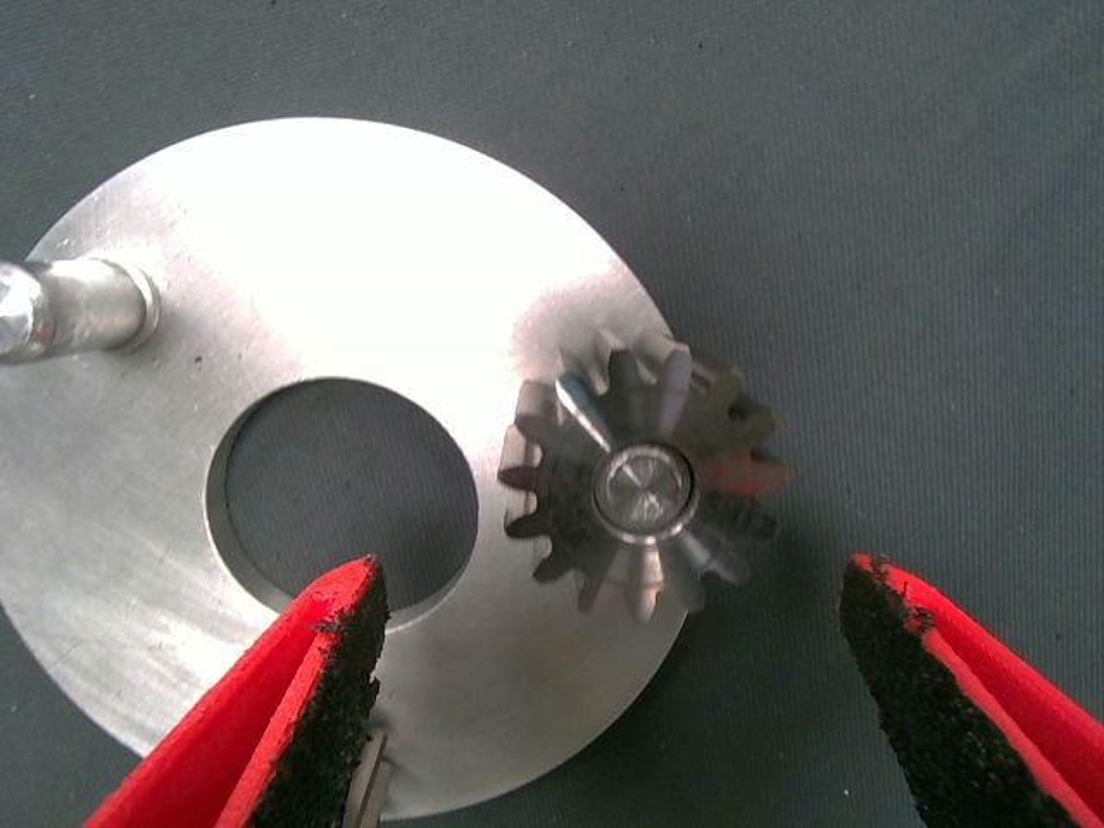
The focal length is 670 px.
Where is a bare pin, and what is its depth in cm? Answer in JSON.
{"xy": [69, 309], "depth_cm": 9.6}
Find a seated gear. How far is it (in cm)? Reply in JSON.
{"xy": [642, 487], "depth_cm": 9.4}
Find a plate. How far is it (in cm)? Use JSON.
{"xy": [345, 240], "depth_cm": 11.2}
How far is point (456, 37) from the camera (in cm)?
11.3
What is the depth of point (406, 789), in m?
0.14
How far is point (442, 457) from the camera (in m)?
0.13
